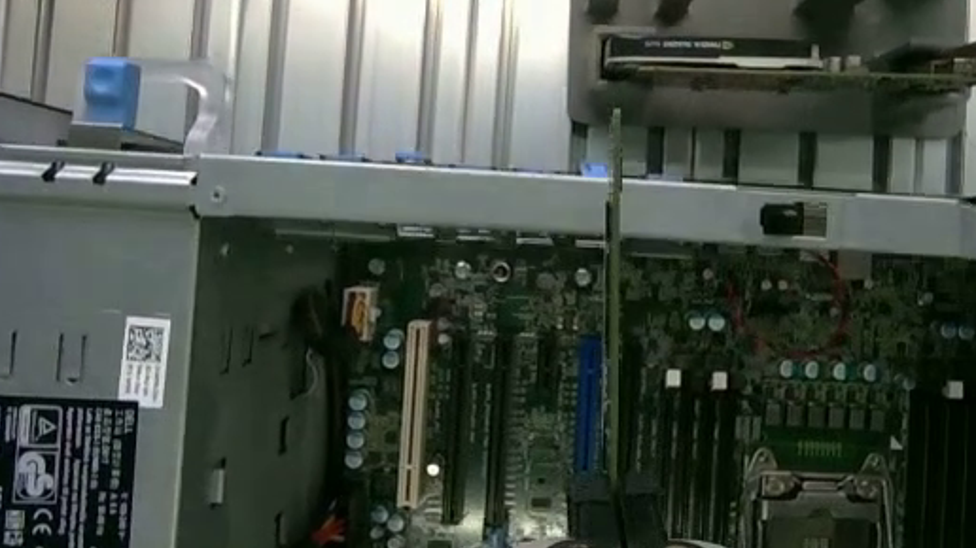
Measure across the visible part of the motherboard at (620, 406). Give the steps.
Actual size: about 27.4 cm
Edges: (344, 406), (908, 408)
Apparent size = sqrt((908 - 344)^2 + (408 - 406)^2) = 564 px
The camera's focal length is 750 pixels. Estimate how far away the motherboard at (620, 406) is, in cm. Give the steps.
Distance = focal length * actual size / apparent size = 750 * 27.4 / 564 = 36.4 cm
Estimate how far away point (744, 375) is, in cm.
36.5
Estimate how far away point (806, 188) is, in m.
0.39
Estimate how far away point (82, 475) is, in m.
0.21
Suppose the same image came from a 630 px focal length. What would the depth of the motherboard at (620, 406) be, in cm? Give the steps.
Distance = focal length * actual size / apparent size = 630 * 27.4 / 564 = 30.6 cm
